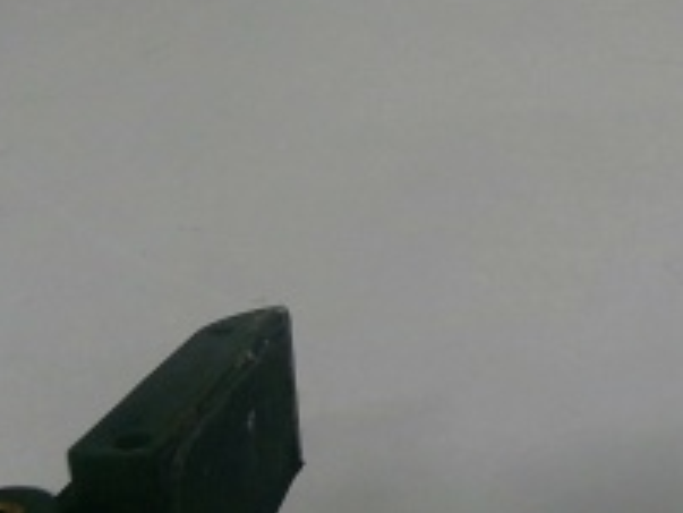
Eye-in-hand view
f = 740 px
**camera to the surface at [137, 174] distance pls
Measure in centimetres. Digits only.**
27.6

**I'd like the distance from the camera to the surface at [327, 490]. Measure in centimetres. Digits only.**
17.2

**What's the depth to the surface at [283, 32] in centimetres? Digits only.**
35.8

**The surface at [314, 429] or the surface at [589, 178]: which one is farther away from the camera?**
surface at [589, 178]

**Estimate the real-world distance between the surface at [497, 232] and the surface at [137, 174]. Measure in centimetres. Digits only.**
12.8

**Distance of the surface at [96, 25] from the lens in centimetres? Digits only.**
37.8

**Compute the depth of the surface at [497, 232] in camera coordinates. Measure in centimetres. Digits only.**
23.4

